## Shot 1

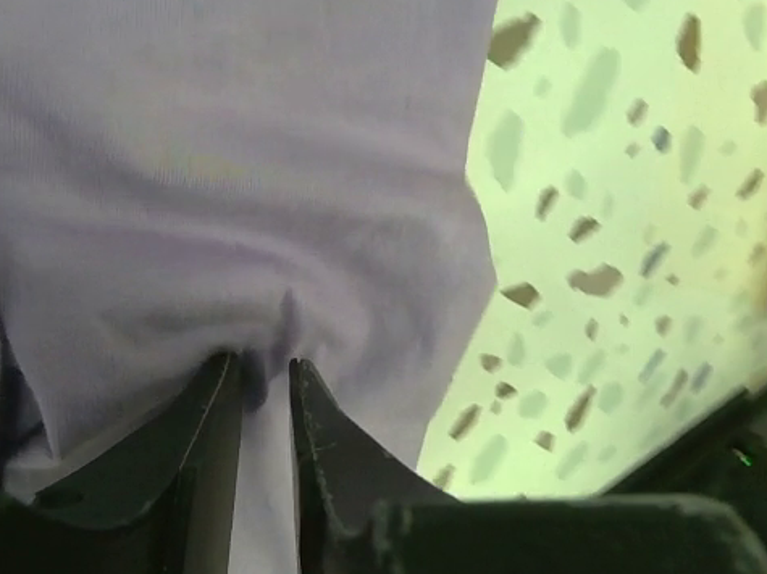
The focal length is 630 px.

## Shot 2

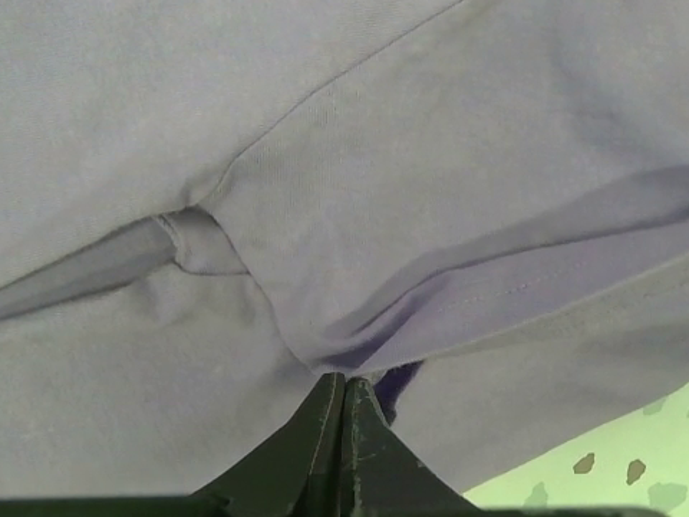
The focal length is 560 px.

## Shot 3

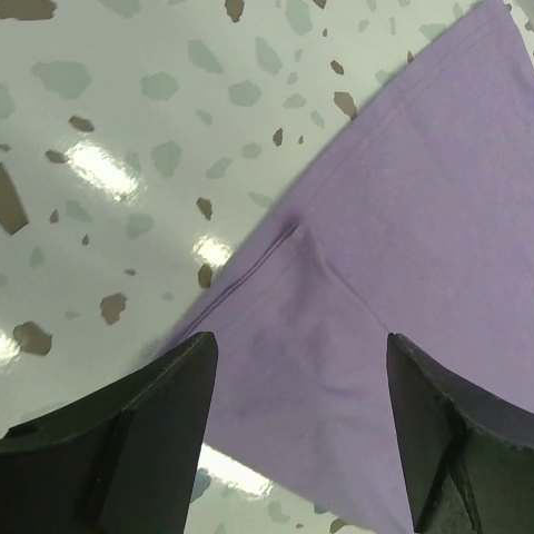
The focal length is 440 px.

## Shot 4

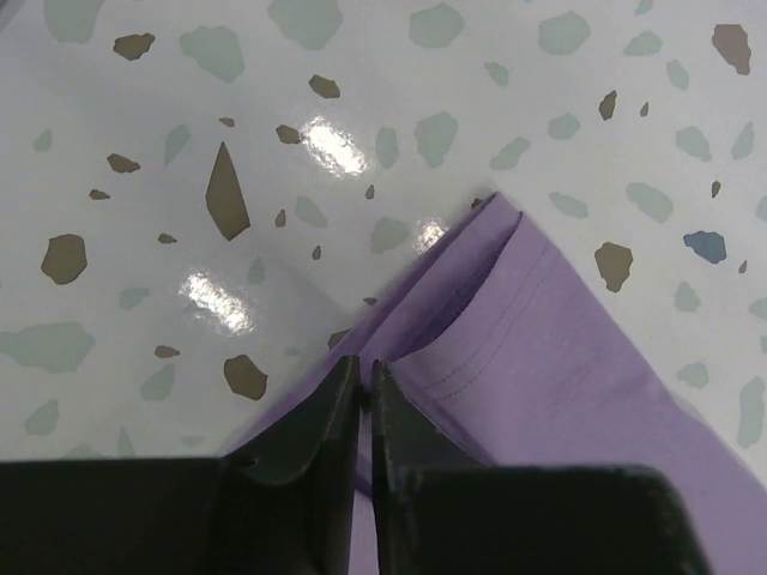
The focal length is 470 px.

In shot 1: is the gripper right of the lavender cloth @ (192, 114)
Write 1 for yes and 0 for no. 1
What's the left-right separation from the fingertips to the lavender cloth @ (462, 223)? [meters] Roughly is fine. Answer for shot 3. 0.11 m to the right
